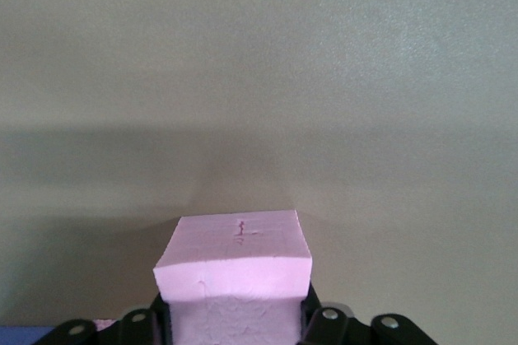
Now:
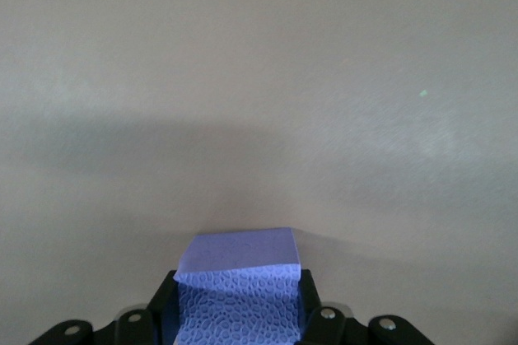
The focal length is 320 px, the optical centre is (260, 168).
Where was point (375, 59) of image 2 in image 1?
out of view
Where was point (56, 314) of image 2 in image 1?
out of view
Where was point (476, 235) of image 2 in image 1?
out of view
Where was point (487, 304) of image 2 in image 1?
out of view
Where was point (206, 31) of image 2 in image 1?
out of view
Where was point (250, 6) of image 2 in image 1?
out of view
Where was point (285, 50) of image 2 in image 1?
out of view
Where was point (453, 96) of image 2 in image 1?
out of view
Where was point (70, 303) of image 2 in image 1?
out of view
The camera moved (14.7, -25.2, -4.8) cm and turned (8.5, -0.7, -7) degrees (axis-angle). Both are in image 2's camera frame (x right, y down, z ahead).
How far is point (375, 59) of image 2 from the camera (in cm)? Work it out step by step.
Match in image 1: out of view, so can't triangulate
Estimated depth ≈ 18.7 cm
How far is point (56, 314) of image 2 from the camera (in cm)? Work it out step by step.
Match in image 1: out of view, so can't triangulate
Estimated depth ≈ 20.2 cm
